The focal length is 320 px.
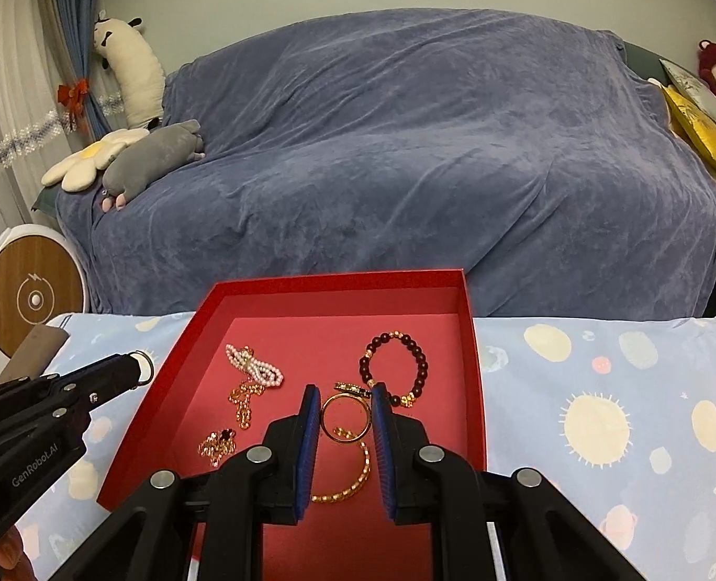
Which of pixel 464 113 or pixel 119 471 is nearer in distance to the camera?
pixel 119 471

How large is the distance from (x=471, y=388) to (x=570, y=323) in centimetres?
14.7

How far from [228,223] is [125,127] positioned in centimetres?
134.1

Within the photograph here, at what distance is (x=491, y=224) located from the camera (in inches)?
24.36

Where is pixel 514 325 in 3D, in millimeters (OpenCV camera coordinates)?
(145, 30, 273)

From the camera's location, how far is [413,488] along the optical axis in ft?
0.211

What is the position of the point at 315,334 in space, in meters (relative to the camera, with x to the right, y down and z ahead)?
(-0.039, 0.041, 0.296)

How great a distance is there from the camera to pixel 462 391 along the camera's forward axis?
8.73 inches

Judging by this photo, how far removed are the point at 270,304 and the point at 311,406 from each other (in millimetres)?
226

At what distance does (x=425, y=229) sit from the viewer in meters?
0.653

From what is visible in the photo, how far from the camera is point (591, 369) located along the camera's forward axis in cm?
21.6

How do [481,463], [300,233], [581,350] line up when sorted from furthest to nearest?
[300,233], [581,350], [481,463]

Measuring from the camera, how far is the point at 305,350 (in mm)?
282

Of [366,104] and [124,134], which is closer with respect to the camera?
[366,104]

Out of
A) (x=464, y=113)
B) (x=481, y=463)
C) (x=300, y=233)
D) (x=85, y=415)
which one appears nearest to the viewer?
(x=85, y=415)

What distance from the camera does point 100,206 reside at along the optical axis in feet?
2.868

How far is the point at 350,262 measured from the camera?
0.718 meters

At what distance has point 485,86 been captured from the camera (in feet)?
2.660

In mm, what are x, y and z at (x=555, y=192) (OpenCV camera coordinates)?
(422, -213, 572)

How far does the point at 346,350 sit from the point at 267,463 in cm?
20.8

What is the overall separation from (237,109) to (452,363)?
1.282m

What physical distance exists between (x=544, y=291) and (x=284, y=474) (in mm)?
715

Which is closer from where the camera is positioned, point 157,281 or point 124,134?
point 157,281
